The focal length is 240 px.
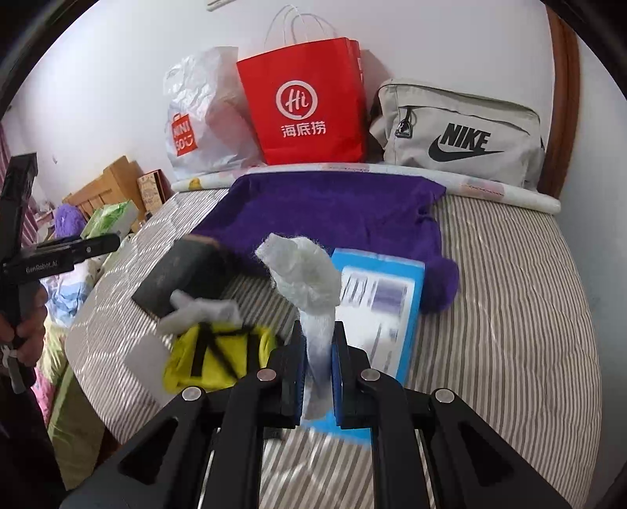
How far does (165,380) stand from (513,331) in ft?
1.123

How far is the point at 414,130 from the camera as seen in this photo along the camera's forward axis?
1.150ft

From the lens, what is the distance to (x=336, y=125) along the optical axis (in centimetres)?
40.5

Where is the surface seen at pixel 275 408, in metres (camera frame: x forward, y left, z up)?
(0.065, 0.014, -0.044)

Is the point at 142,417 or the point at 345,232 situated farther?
the point at 345,232

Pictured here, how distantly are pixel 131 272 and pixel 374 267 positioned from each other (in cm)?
44.5

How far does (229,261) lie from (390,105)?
0.389 meters

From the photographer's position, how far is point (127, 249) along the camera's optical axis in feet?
1.398

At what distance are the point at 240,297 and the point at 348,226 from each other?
17.5 cm

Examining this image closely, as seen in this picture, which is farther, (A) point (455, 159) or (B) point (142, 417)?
(A) point (455, 159)

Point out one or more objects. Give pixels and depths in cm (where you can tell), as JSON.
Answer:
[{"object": "blue tissue pack", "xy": [380, 305], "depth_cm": 17.9}, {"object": "yellow-and-black pouch", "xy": [220, 352], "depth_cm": 18.9}, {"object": "white knotted plastic bag", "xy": [306, 274]}]

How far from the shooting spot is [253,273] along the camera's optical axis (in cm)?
30.3

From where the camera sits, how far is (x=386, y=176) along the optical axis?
1.184 ft

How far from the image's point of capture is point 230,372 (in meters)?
0.177

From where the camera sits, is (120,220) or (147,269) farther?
(147,269)

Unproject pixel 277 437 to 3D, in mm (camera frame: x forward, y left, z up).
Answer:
(170, 36, -150)

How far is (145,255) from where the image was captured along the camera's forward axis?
39.3 centimetres

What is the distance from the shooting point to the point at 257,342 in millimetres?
199
